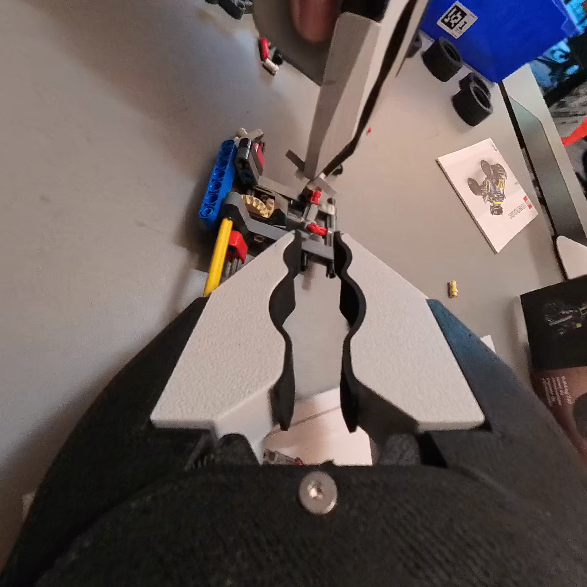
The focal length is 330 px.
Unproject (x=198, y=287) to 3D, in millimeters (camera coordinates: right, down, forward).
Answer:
(-42, -4, 152)

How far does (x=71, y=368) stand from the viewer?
0.407 ft

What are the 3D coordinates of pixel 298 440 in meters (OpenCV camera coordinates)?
(0.003, 0.063, 0.152)

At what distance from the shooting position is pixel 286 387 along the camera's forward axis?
77 millimetres

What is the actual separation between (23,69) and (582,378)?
1.196 feet

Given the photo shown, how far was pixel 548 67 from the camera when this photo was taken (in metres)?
3.52

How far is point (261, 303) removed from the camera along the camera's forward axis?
9.3 cm

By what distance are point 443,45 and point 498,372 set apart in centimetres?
42.7

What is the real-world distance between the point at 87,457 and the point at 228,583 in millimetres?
34

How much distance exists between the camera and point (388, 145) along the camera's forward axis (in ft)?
0.85

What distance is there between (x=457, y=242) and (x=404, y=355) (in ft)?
0.75

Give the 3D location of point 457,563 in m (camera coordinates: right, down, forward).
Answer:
(0.022, 0.035, 0.045)

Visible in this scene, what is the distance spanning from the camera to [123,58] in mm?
166

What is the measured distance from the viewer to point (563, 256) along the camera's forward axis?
1.165 ft

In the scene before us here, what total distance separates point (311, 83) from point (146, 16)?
0.366 ft

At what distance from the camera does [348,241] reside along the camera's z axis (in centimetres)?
11.8

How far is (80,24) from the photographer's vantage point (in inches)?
6.31
